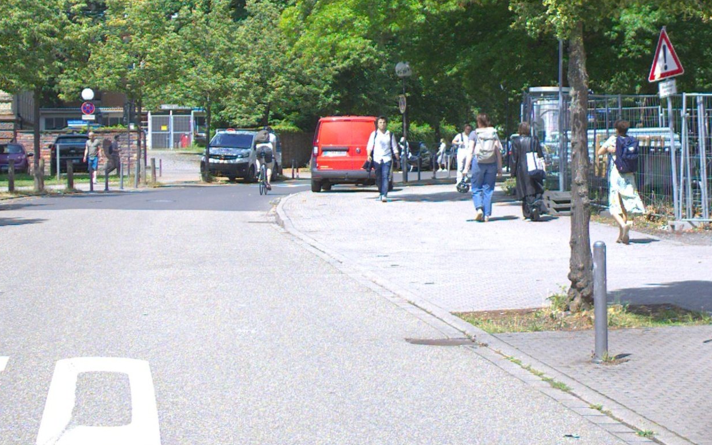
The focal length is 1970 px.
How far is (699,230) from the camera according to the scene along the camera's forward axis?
94.0 feet

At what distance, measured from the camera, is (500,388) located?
40.0 ft

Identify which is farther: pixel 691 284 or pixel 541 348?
pixel 691 284

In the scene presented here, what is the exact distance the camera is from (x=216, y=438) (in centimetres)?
989

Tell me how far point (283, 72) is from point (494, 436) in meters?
68.1

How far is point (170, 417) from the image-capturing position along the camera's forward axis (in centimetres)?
1059

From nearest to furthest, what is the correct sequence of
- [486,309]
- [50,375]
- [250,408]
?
[250,408]
[50,375]
[486,309]

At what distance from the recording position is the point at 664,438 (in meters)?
10.1

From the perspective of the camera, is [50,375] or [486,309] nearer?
[50,375]

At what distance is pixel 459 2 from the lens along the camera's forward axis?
187 feet

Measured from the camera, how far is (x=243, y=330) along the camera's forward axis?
15406mm

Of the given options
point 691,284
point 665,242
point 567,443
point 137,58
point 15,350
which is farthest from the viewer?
point 137,58

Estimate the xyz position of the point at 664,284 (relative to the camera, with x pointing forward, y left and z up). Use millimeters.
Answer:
(19262, -3002, -598)

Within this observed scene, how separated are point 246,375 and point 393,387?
3.40 ft

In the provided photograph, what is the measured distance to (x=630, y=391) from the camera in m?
11.9

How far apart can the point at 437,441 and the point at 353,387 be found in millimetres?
2187

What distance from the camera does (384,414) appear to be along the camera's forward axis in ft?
35.8

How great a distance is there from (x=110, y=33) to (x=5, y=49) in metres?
5.35

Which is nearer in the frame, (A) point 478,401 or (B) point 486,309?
(A) point 478,401

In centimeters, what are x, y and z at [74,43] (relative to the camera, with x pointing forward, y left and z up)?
(4719, 678, 428)

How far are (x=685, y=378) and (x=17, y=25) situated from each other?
35582mm

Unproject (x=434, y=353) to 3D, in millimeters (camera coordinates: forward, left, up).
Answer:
(14100, -562, -928)

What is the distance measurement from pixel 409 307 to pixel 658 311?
2301 millimetres
